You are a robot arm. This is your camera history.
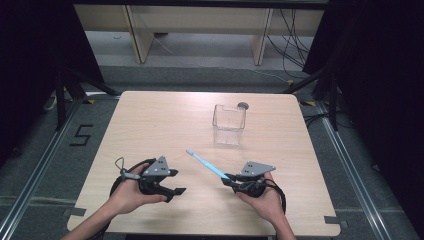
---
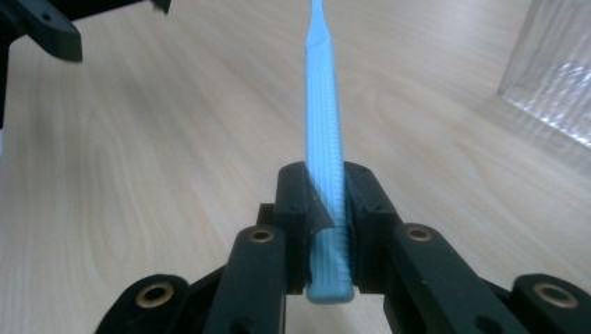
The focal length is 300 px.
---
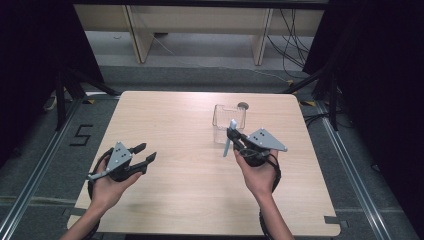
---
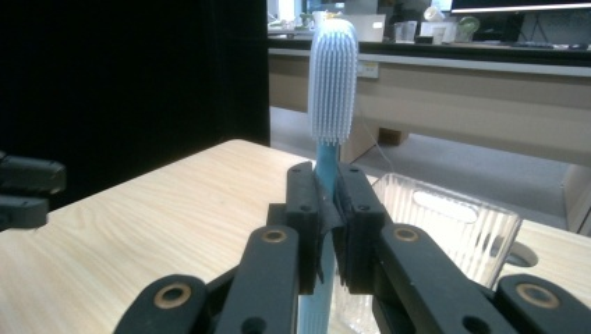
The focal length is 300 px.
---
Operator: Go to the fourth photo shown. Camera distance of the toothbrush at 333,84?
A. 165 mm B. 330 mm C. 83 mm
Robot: C
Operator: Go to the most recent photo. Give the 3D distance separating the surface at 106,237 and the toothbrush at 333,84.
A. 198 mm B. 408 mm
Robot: B
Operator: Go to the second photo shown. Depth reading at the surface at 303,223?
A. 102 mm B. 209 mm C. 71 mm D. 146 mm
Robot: C
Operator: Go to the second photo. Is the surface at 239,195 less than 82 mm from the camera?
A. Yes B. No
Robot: B
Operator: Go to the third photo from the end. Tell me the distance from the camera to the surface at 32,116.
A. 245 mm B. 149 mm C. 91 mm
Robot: A
